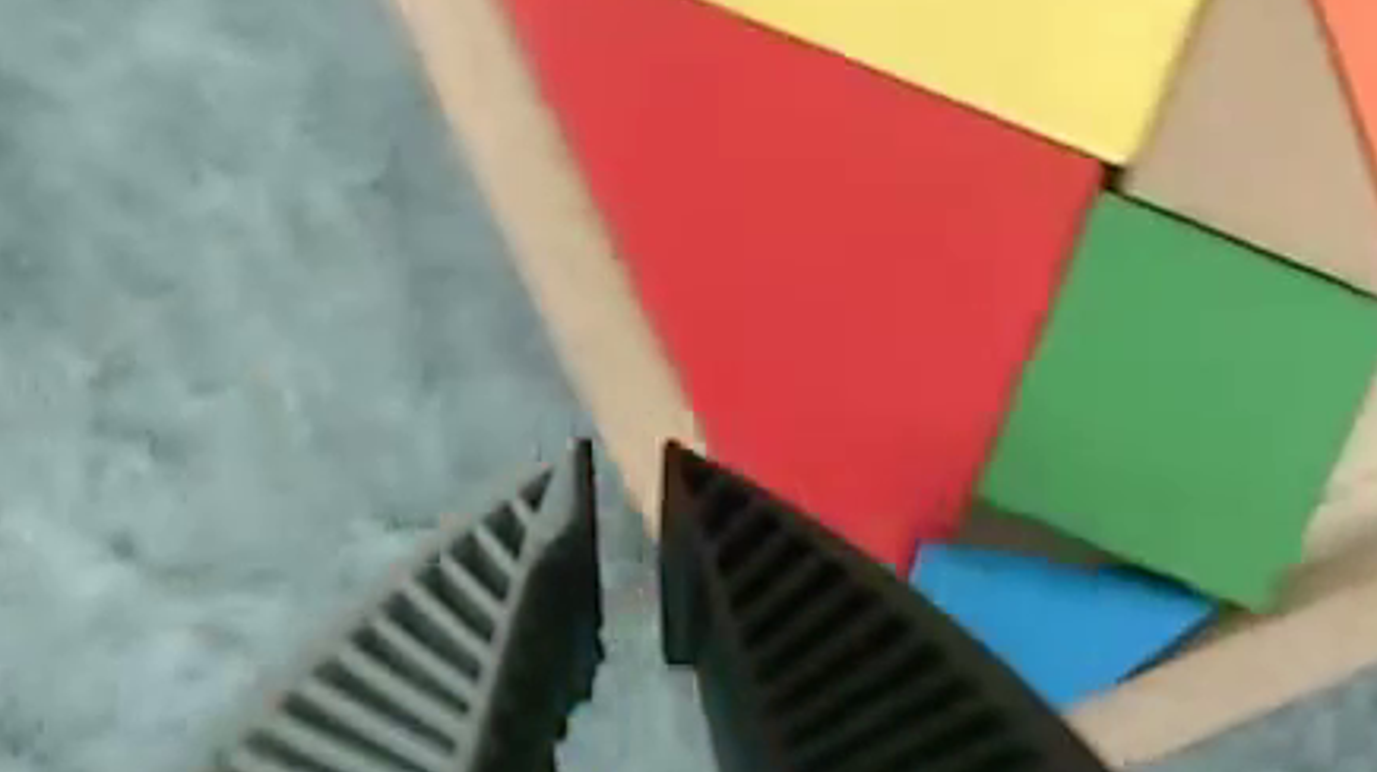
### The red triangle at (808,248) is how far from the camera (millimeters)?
143 millimeters

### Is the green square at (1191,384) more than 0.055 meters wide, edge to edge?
No

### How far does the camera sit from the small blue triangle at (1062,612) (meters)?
0.153 meters

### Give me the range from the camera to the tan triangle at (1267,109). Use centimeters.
14.3 centimeters

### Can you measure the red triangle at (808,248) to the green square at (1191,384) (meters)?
0.042 meters

